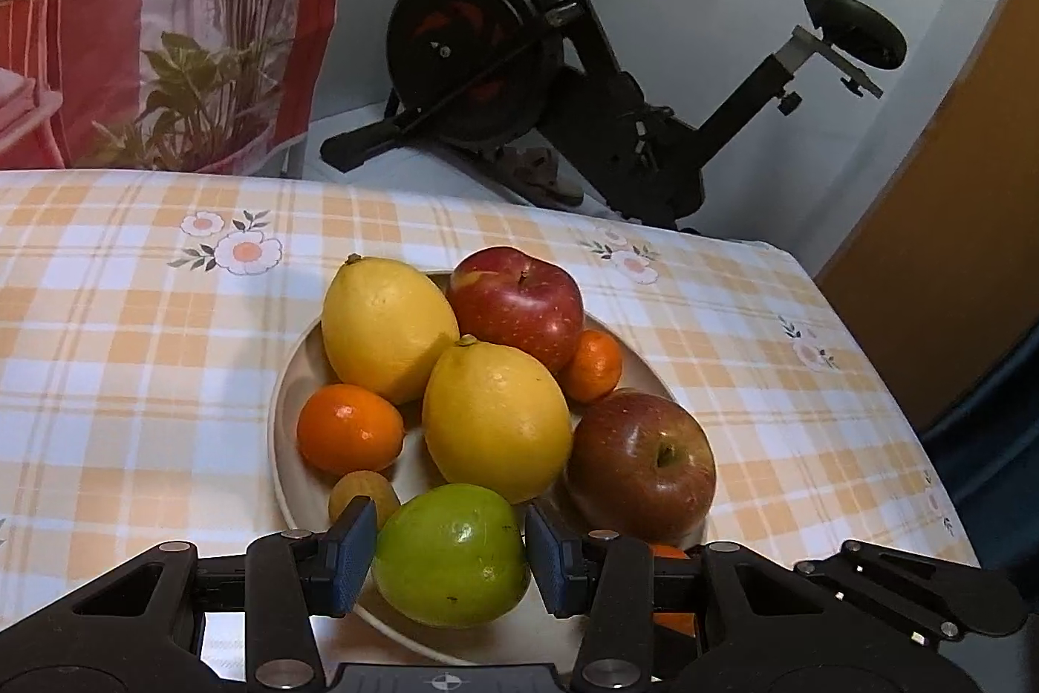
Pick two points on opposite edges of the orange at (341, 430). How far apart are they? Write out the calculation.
Physical size ~ 4.1 cm
Opposite edges: (296, 430), (404, 430)
Size in pixels = 404 - 296 = 108 px
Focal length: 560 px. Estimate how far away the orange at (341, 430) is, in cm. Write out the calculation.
Distance = focal length * physical size / size in pixels = 560 * 4.1 / 108 = 21.3 cm
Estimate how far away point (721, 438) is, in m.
0.299
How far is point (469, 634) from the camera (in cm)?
18.3
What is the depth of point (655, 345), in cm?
33.4
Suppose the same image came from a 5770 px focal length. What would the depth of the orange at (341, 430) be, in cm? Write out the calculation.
Distance = focal length * physical size / size in pixels = 5770 * 4.1 / 108 = 219.0 cm
